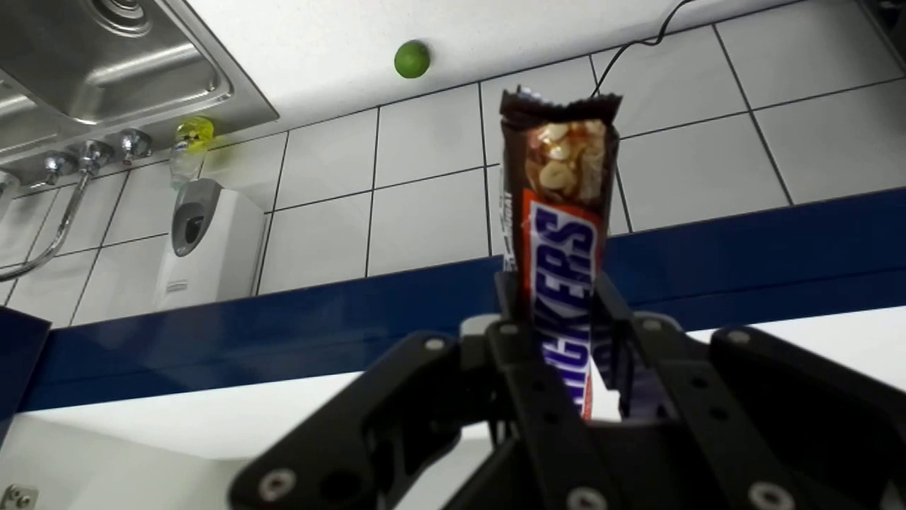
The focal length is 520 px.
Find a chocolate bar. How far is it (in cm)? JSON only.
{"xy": [561, 139], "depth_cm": 13.6}
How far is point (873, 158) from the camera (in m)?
0.649
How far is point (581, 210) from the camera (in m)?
0.143
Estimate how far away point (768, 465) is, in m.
0.075
